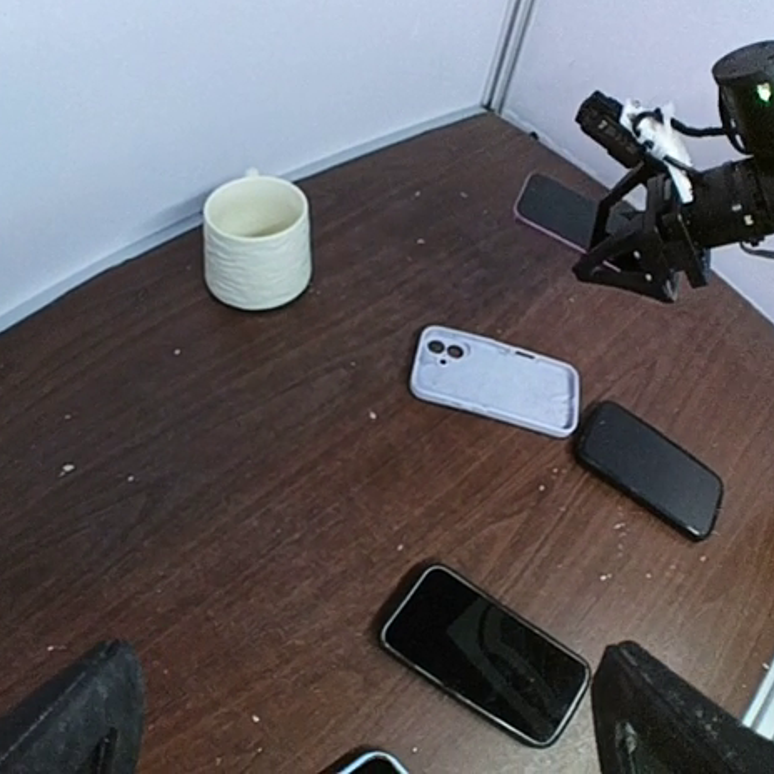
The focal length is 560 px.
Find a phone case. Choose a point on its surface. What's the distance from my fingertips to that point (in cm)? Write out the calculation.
Where the fingertips would meet: pixel (370, 682), depth ≈ 9.3 cm
Phone case: pixel (476, 374), depth ≈ 49.1 cm
Forward = object depth - fingertip depth = 49.1 - 9.3 = 39.8 cm
Right of the fingertips ≈ 9.8 cm
Down from the fingertips ≈ -6.8 cm
Straight-line distance = √(forward² + right² + down²) = √(39.8² + 9.8² + (-6.8)²) = 41.5 cm
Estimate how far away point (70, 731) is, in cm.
7.0
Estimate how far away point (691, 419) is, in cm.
49.9
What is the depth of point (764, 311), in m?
0.641
